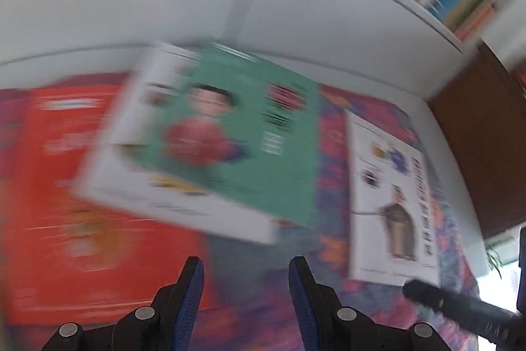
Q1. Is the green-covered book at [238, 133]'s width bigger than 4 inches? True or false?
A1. true

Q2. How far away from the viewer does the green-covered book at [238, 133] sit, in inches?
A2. 10 inches or so.

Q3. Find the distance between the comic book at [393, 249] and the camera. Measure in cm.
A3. Close to 26 centimetres.

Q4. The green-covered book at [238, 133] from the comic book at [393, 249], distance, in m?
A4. Looks like 0.21 metres.

